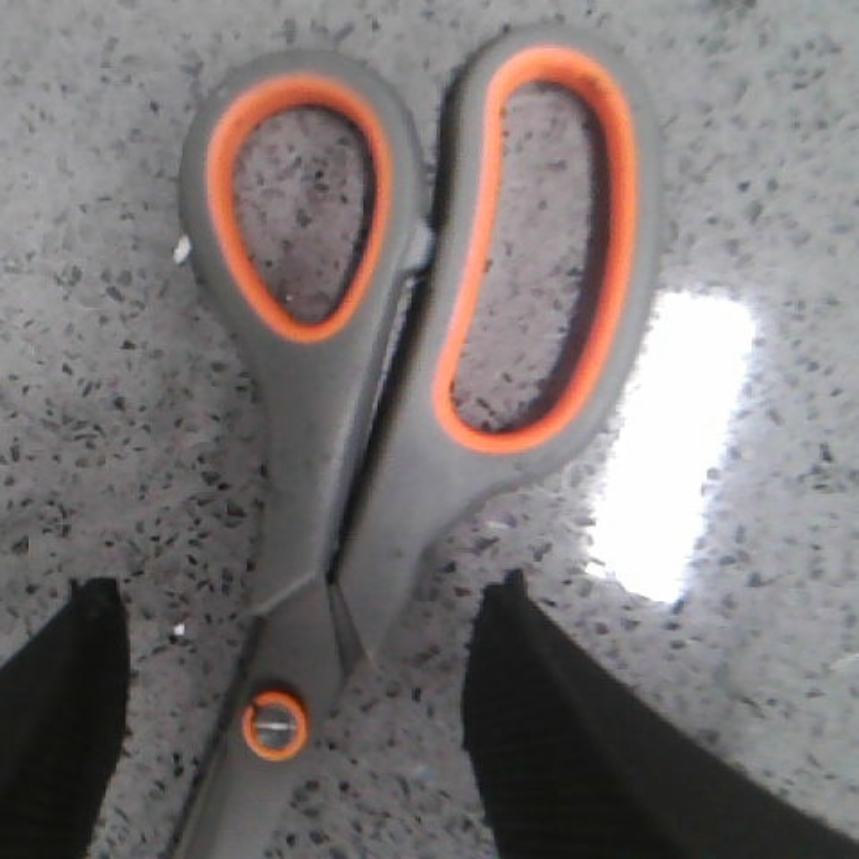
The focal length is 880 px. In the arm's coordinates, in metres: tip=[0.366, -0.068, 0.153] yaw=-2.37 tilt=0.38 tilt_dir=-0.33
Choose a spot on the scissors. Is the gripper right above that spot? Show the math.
Scissors: at (378, 464)
Spot straight below the gripper: (324, 595)
Gap right in the image ≈ 0.008 m
Gap up in the image ≈ 0.021 m
Image right, in the arm's axes = (cos(yaw), sin(yaw)) = (cos(-2.37), sin(-2.37)) = (-0.717, -0.697)
Image up, in the arm's axes = (-sin(yaw), cos(yaw)) = (0.697, -0.717)
Move = gap right × image right + gap up × image up = 0.008 × (-0.717, -0.697) + 0.021 × (0.697, -0.717) = (0.009, -0.021) m
Goal = tip + move = (0.366, -0.068) + (0.009, -0.021) = (0.375, -0.089) m
Length of the move = √(0.009² + (-0.021)²) = 0.023 m
Lined up (within 0.02 m)? 0.023 ≥ 0.02, so no
